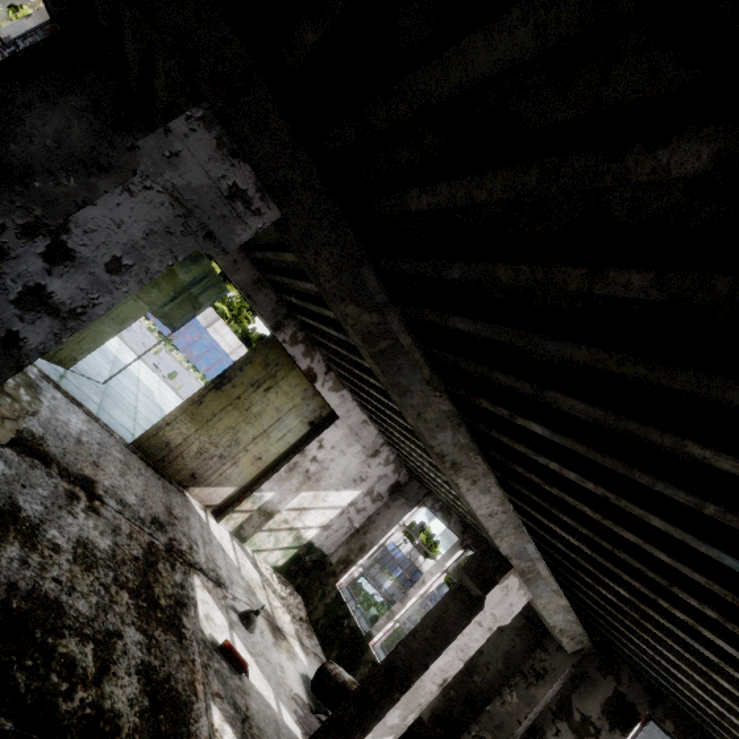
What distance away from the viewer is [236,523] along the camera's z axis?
10.5m

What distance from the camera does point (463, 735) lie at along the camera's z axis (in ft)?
23.3

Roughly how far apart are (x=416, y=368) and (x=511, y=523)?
272cm

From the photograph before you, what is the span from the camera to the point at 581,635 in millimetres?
6891

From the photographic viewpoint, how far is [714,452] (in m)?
2.08

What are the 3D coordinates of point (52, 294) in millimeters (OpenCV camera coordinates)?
(-1981, -466, 2679)

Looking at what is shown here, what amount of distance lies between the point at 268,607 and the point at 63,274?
8559 mm

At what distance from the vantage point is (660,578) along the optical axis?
358 cm

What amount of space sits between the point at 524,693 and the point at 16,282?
29.3ft

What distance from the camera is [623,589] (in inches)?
178

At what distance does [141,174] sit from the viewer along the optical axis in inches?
107

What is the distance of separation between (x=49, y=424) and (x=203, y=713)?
493 cm

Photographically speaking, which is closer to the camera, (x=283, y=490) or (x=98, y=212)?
(x=98, y=212)

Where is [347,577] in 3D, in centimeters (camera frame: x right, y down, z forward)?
(-58, 558, 1124)

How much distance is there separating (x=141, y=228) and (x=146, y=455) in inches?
314

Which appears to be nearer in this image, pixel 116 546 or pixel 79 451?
pixel 116 546

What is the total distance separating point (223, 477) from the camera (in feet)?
33.9

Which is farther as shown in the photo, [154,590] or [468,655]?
[154,590]

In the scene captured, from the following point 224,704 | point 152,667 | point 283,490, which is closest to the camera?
point 152,667

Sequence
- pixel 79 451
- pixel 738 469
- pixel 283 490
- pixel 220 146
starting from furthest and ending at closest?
pixel 283 490 > pixel 79 451 > pixel 220 146 > pixel 738 469

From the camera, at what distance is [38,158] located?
7.22 m

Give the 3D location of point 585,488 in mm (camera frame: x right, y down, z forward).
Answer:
(2023, 1112, 3888)

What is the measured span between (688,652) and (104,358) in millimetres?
14490
